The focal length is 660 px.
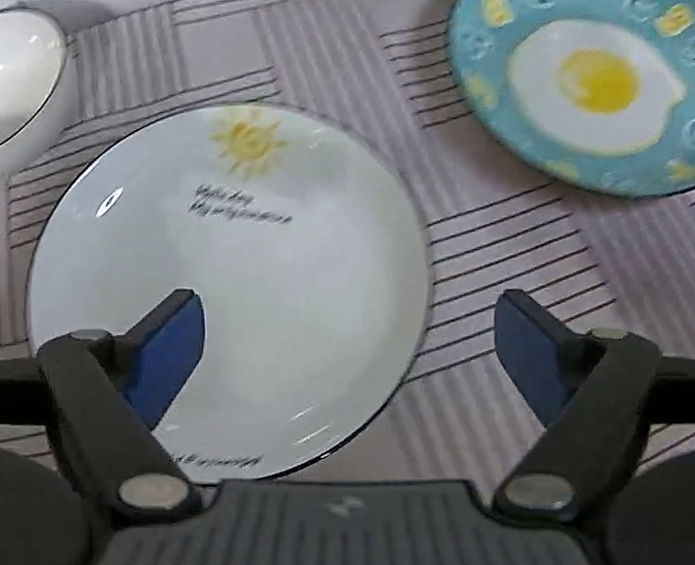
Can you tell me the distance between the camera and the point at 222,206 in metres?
0.350

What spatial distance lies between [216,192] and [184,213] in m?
0.021

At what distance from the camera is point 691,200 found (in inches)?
13.50

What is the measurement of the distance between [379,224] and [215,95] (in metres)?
0.148

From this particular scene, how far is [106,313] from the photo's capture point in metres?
0.321

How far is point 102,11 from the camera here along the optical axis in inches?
16.65

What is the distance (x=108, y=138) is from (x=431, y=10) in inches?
8.94

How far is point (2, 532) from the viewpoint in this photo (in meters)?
0.055

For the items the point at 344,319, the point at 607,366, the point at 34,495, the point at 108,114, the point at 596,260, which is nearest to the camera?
the point at 34,495

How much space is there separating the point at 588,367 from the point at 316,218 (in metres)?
0.245

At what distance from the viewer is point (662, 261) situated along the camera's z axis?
1.081 feet

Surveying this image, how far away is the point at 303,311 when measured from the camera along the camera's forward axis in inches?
12.44

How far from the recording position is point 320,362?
299 millimetres

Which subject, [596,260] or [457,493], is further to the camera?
[596,260]

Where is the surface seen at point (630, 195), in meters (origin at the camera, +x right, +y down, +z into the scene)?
(0.147, -0.040, 0.318)

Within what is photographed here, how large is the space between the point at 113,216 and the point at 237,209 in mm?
67

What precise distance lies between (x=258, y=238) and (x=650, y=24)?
0.294 meters

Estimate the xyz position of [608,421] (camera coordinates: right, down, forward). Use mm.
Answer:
(32, 19, 78)

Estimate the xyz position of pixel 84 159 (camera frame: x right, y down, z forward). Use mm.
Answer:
(-160, -70, 375)

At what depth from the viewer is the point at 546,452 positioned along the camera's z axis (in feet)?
0.239

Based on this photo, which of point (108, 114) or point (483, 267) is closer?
point (483, 267)

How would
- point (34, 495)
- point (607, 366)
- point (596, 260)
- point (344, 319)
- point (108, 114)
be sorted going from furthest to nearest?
point (108, 114) > point (596, 260) > point (344, 319) > point (607, 366) > point (34, 495)

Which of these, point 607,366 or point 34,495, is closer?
point 34,495
